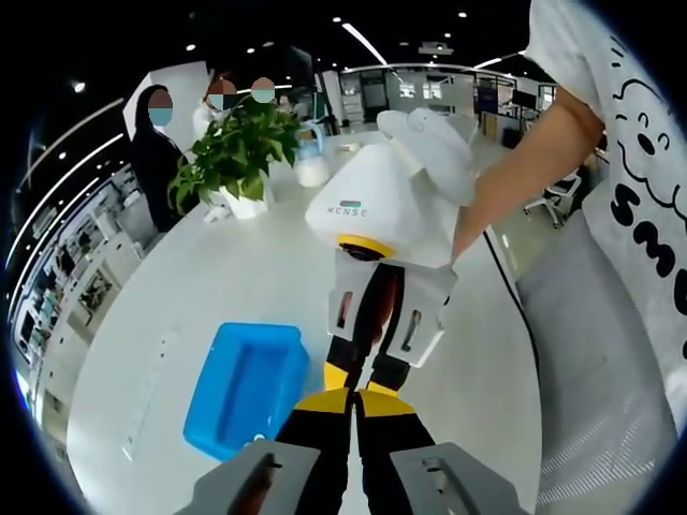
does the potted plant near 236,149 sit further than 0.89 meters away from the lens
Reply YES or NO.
NO

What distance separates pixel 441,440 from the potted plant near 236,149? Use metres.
0.641 meters

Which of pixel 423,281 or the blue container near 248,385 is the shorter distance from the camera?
pixel 423,281

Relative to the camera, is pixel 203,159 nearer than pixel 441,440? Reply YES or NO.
NO

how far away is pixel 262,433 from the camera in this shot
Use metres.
0.205 meters

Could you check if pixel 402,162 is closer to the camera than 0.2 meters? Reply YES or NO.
YES

